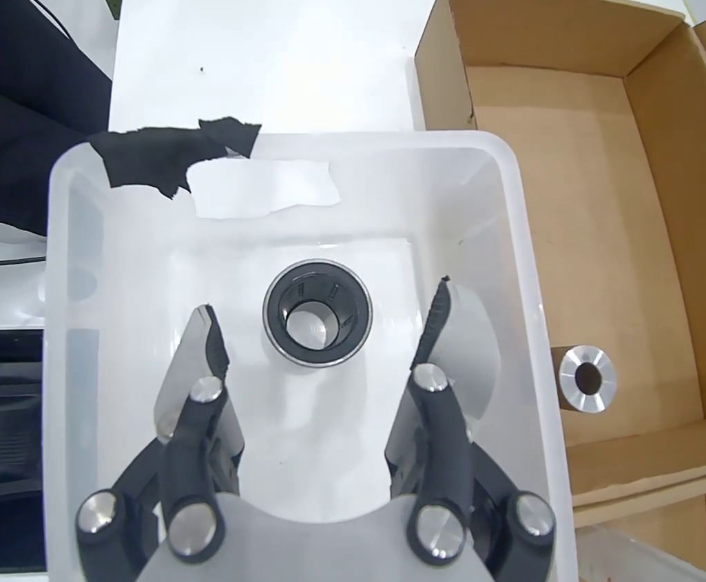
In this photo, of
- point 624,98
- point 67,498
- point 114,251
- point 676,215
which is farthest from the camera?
point 624,98

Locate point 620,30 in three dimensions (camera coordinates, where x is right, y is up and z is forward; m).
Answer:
(0.210, 0.204, 0.251)

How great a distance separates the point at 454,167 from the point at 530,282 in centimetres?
6.5

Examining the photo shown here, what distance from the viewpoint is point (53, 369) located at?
0.356 ft

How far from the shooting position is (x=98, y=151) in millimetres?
125

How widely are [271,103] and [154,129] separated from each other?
146 mm

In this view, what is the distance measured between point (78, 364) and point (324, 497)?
0.157 m

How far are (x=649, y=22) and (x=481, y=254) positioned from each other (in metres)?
0.264

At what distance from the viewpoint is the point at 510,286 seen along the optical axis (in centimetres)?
14.6

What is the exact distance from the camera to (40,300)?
0.384 m

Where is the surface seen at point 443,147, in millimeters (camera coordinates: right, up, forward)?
(40, 64, 149)

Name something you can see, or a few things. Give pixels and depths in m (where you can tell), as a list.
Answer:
- white label (264,187): 0.162 m
- black ring-shaped bearing (318,321)
- clear plastic bin (526,242)

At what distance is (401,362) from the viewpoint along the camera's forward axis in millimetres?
223

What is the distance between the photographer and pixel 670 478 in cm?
16.3

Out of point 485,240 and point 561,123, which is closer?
point 485,240

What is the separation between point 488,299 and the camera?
0.528 feet

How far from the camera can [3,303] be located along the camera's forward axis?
1.230ft

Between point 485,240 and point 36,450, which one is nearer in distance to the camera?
point 485,240
